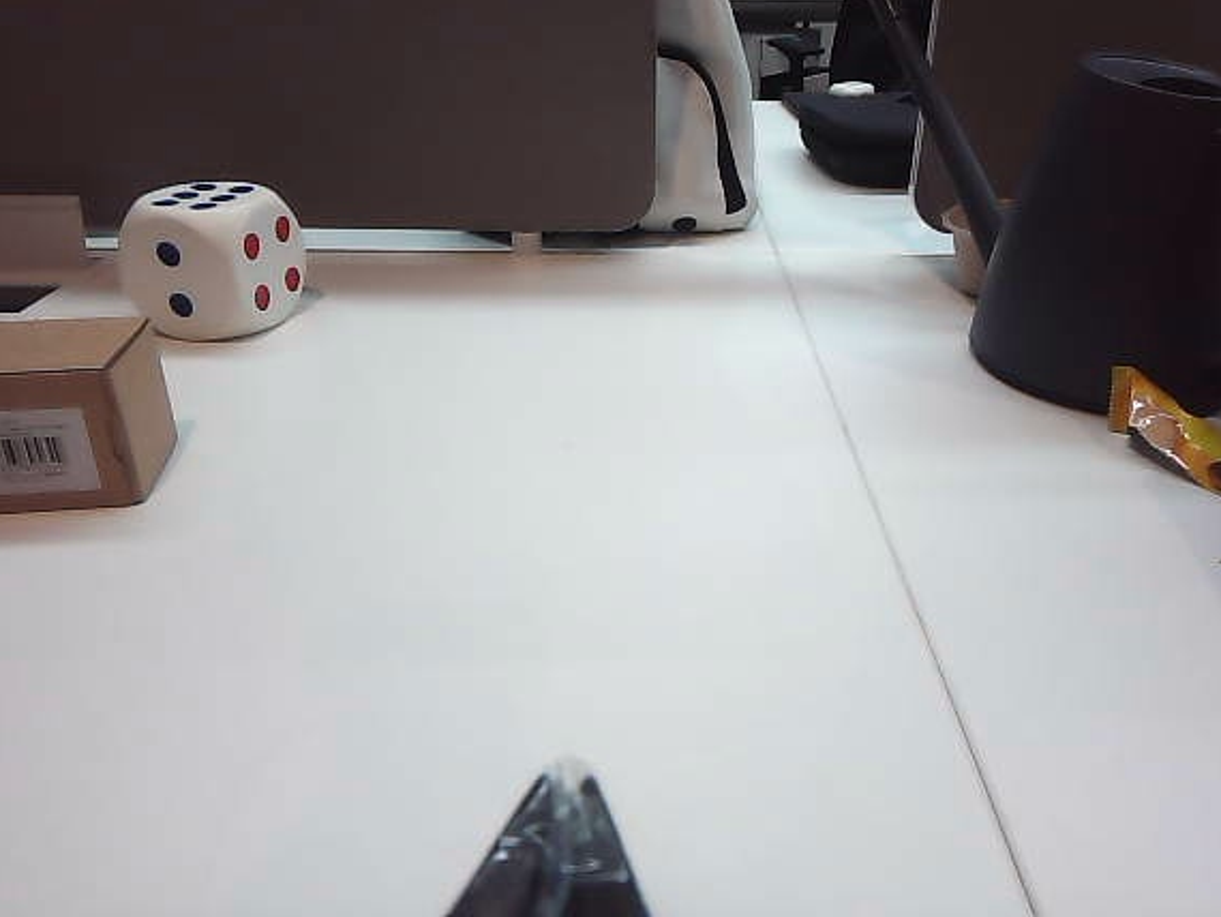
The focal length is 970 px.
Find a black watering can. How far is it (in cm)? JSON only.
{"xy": [1119, 251], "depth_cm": 51.0}
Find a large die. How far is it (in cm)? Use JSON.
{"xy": [213, 253], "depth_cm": 57.8}
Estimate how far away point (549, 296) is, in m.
0.69
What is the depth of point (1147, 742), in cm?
32.2
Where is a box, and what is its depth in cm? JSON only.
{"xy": [67, 418], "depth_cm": 41.8}
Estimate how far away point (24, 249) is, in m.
0.71
